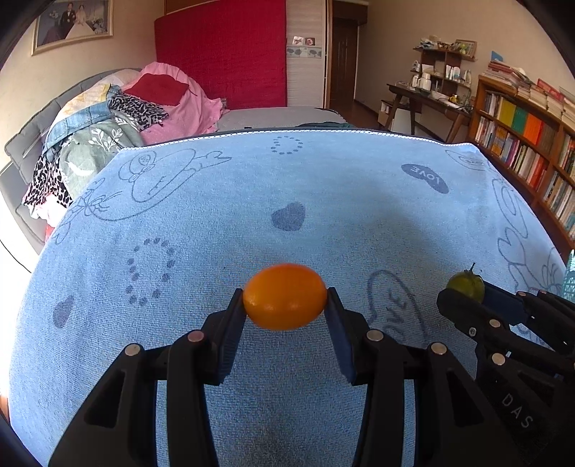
Tell me the distance from the camera to pixel [427, 212]. Report lengths in centimeters.
=> 20.9 centimetres
How far is pixel [302, 62] from where the picture was taken (centimeters)?
=> 239.7 centimetres
which is deeper pixel [463, 268] or pixel [304, 120]
=> Pixel [304, 120]
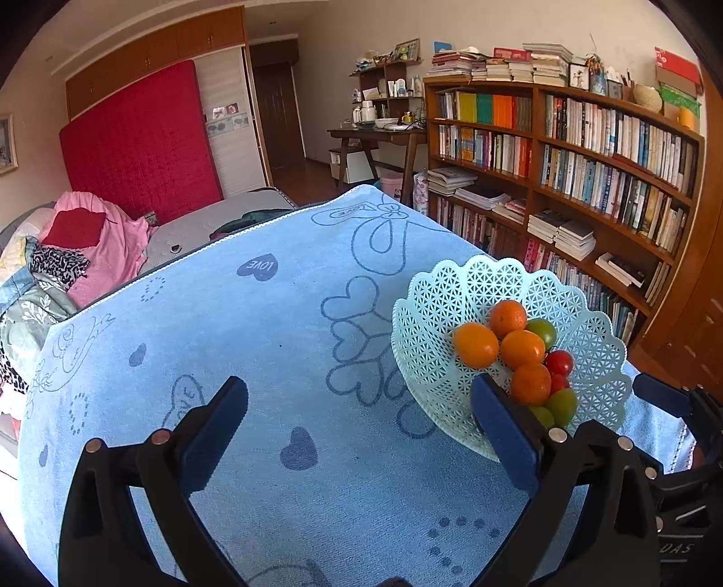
Tell me the distance from the camera to pixel [193, 364]. Report lengths in centimeters.
=> 26.3 centimetres
How far is pixel [471, 140] from where the picture was taken (centimeters)?
=> 138.8 centimetres
which is deeper pixel [415, 118] or pixel [271, 278]
=> Pixel [415, 118]
